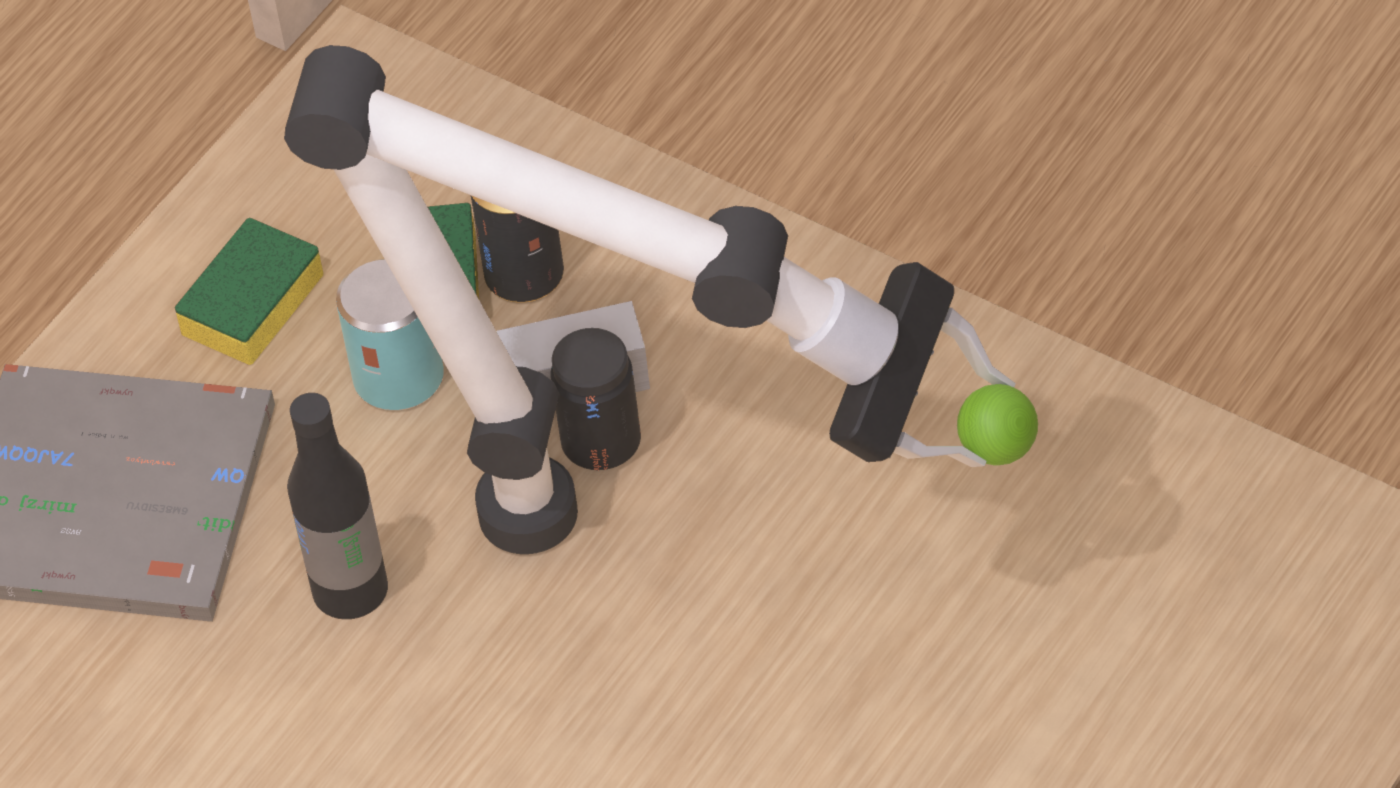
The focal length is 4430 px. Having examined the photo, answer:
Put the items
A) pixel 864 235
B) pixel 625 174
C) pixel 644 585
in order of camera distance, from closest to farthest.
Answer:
pixel 644 585, pixel 625 174, pixel 864 235

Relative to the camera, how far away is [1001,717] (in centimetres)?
334.7

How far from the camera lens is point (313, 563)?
3.393 m

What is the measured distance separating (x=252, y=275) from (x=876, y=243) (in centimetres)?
121.2

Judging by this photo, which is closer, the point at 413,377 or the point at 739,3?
the point at 413,377

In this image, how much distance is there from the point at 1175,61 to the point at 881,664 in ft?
5.214

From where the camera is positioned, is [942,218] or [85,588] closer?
[85,588]

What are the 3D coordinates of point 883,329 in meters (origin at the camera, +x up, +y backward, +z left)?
(0.047, -3.209, -0.133)

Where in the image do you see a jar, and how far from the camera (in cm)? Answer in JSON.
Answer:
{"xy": [595, 399], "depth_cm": 343.8}

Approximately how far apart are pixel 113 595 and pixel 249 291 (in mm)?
301

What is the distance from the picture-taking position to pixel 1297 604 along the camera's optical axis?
339.1 cm

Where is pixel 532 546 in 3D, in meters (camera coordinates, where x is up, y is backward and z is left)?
(-0.119, -3.456, 0.131)

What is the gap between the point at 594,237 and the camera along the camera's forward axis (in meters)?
3.150

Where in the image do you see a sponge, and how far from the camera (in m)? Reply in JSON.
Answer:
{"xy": [249, 291], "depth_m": 3.603}

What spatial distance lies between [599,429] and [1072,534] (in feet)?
1.238

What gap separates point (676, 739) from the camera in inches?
132.05

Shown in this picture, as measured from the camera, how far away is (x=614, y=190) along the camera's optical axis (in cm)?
314.8

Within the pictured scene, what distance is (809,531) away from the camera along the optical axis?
3.464 metres

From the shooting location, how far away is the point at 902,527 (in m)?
3.460
